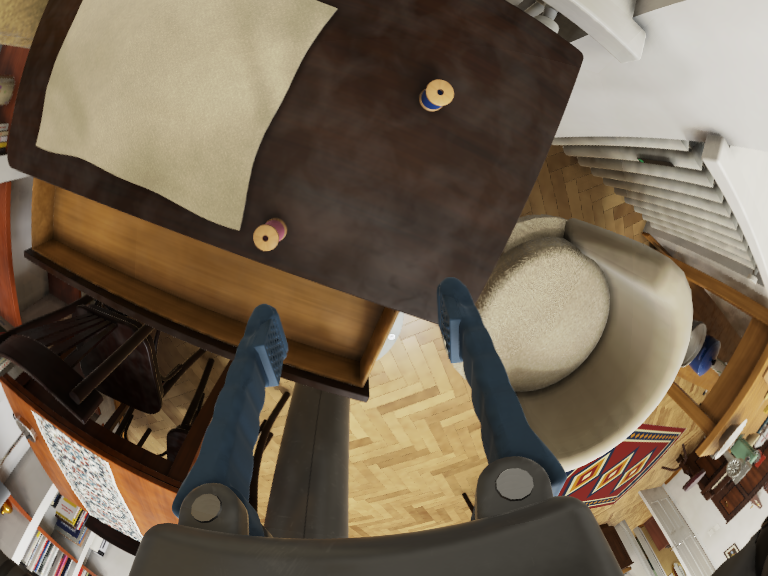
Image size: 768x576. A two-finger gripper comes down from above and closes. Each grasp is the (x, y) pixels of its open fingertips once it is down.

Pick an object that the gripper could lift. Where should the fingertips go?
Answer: [[417, 81], [448, 114]]

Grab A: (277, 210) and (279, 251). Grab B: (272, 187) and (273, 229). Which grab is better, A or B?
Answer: A

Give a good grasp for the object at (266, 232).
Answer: [[259, 215], [287, 248]]

